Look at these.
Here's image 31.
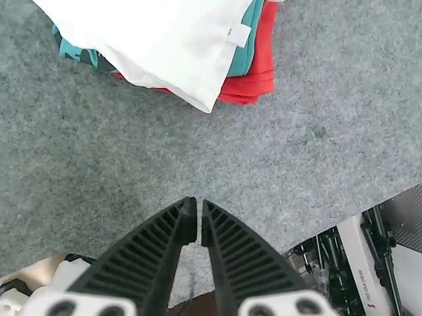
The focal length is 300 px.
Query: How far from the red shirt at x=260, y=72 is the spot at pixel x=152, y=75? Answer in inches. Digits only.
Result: 3.5
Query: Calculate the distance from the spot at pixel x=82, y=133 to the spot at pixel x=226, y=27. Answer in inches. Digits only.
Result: 5.7
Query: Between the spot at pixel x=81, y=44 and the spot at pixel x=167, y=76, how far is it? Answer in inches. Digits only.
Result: 2.7
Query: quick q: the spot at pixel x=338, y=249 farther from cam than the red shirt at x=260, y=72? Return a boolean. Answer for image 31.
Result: true
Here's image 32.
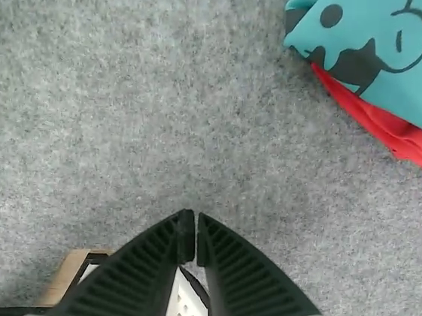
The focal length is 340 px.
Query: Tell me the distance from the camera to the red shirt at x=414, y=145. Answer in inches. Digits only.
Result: 7.6
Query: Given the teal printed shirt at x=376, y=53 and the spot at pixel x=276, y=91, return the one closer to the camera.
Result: teal printed shirt at x=376, y=53
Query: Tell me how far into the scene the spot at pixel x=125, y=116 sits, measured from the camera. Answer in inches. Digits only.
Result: 8.4
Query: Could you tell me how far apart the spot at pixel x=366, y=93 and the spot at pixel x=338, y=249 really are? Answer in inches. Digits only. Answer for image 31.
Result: 41.3
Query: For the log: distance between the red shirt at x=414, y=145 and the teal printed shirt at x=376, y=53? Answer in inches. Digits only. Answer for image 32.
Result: 2.5
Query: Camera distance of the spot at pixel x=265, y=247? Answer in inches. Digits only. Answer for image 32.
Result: 9.6
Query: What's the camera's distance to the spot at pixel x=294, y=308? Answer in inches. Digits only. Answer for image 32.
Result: 3.2
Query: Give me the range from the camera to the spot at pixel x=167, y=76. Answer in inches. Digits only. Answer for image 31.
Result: 7.6
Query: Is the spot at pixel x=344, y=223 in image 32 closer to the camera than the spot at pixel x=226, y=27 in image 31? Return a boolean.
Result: false
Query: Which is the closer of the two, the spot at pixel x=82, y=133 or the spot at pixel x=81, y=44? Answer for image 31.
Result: spot at pixel x=81, y=44
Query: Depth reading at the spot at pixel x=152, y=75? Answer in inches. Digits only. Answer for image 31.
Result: 7.6
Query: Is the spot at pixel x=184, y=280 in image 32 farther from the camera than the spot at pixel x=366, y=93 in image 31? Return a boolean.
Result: false
